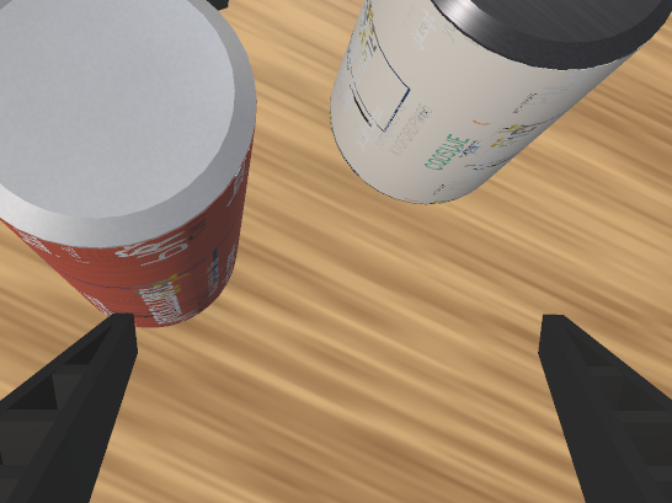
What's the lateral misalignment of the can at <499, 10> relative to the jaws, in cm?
right: 3.3 centimeters

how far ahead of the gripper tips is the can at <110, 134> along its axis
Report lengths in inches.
0.7 inches

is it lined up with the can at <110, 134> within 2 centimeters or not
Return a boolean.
false

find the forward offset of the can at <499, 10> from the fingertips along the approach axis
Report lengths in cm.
5.8 centimeters

